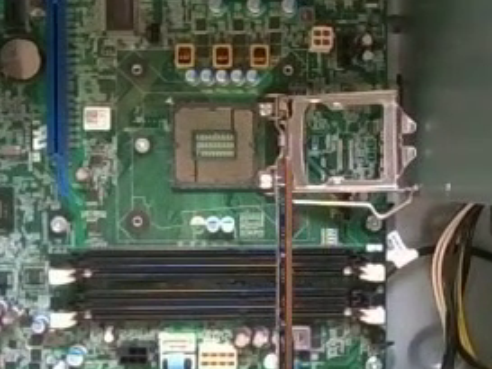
Query: Please determine how far apart the square processor socket seen at (217,152) and the green motherboard seen at (145,42) are. In mm, please. No need to be exact. Don't use digits.
Result: sixty-five millimetres
Query: Can you estimate how wide the square processor socket seen at (217,152) actually is in mm? No need to be exact. Don't use digits.
Result: forty millimetres
